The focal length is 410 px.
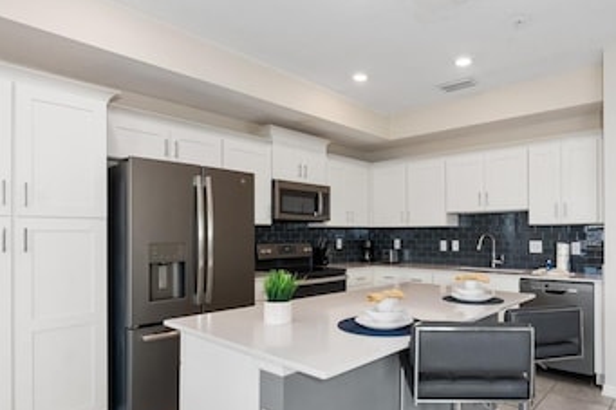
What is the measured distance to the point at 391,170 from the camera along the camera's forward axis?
5.20 meters

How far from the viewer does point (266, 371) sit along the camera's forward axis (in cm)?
142

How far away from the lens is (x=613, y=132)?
9.55 feet

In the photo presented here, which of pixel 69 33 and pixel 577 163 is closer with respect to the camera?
pixel 69 33

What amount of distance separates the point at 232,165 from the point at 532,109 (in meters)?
2.89

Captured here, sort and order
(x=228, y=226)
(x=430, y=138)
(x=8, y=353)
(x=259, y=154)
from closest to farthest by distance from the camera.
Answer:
(x=8, y=353), (x=228, y=226), (x=259, y=154), (x=430, y=138)

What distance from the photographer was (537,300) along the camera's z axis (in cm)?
339

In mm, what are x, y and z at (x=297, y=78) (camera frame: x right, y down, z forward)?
(-36, -1155, 3976)

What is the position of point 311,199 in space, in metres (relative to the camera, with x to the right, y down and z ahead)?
(0.10, -0.04, 4.52)

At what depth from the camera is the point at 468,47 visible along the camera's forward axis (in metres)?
3.19

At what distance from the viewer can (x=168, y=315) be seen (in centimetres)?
302

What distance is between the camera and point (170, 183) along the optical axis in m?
3.14

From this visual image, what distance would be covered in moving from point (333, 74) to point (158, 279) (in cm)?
230

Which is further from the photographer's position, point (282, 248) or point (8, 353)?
point (282, 248)

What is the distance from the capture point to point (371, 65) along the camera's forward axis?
11.9 ft

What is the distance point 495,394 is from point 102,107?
294 cm

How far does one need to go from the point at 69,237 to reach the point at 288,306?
5.81 feet

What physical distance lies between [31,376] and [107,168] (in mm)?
1389

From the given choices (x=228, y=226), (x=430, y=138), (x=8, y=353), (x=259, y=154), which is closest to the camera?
(x=8, y=353)

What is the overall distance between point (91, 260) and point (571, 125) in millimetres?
4431

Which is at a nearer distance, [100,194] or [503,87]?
[100,194]

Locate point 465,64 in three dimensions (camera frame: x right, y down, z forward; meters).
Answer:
(1.40, -1.21, 3.47)

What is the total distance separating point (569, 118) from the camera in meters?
3.88
